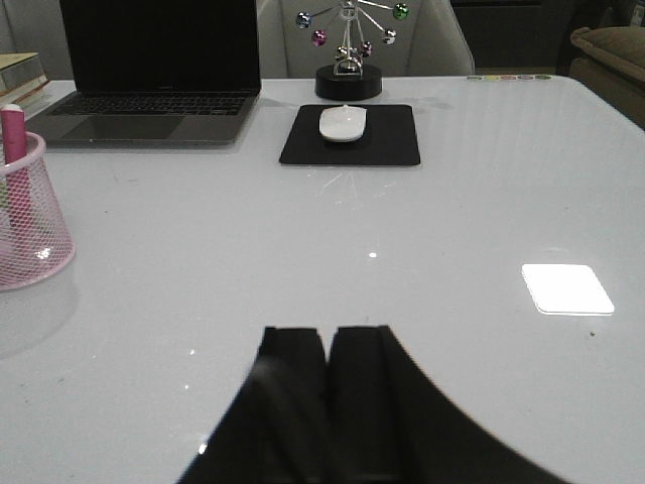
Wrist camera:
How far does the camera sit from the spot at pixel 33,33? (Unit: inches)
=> 44.1 in
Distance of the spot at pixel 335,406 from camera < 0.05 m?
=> no
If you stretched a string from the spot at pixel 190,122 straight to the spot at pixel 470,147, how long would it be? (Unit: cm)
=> 36.5 cm
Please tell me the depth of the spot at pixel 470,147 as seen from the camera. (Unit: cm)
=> 60.0 cm
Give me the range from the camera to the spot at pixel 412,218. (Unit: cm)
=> 46.7 cm
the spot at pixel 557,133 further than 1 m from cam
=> no
